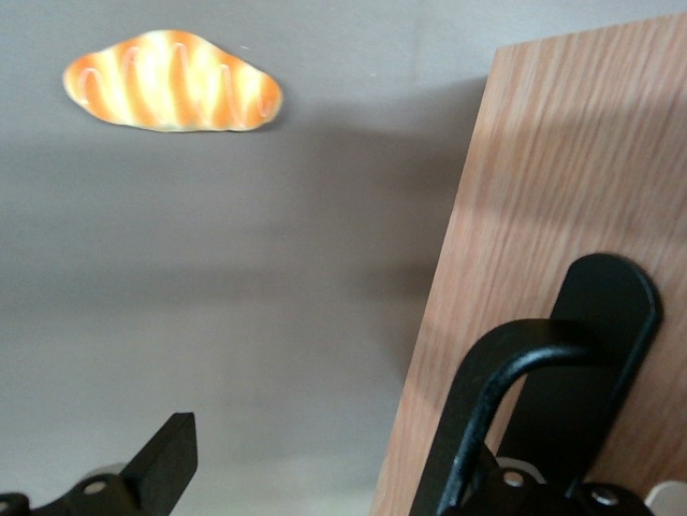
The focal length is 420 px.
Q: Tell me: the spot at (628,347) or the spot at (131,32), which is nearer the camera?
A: The spot at (628,347) is nearer the lens.
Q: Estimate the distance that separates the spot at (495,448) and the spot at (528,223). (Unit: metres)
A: It's about 0.084 m.
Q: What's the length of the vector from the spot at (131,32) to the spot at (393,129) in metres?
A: Close to 0.199 m.
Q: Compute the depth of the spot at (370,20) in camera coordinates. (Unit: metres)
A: The spot at (370,20) sits about 0.307 m away.
